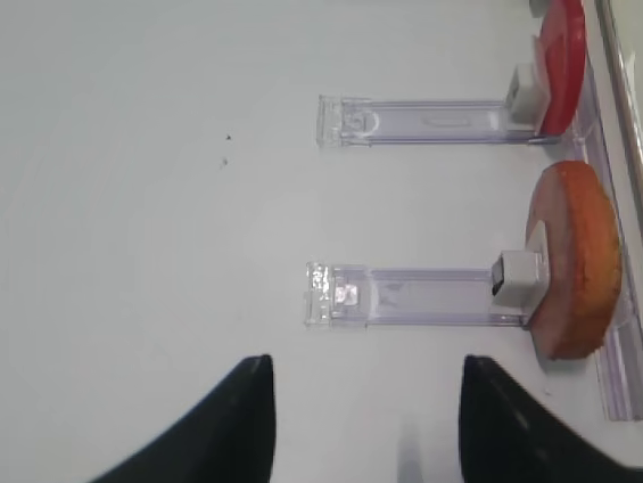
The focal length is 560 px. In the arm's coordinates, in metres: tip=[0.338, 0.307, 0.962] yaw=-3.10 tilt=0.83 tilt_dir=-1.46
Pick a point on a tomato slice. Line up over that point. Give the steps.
Tomato slice: at (562, 64)
Where the gripper would land: (392, 462)
Error right in the picture ≈ 0.105 m
Error up in the picture ≈ 0.203 m
Picture right, in the arm's axes = (cos(yaw), sin(yaw)) = (cos(-3.10), sin(-3.10)) = (-0.999, -0.042)
Picture up, in the arm's axes = (-sin(yaw), cos(yaw)) = (0.042, -0.999)
Move = error right * picture right + error up * picture up = 0.105 * (-0.999, -0.042) + 0.203 * (0.042, -0.999) = (-0.096, -0.207) m
New position = tip + move = (0.338, 0.307) + (-0.096, -0.207) = (0.242, 0.100) m
Distance to move = sqrt((-0.096)^2 + (-0.207)^2) = 0.228 m
Lined up before the move (within 0.02 m)? 0.228 >= 0.02, so no
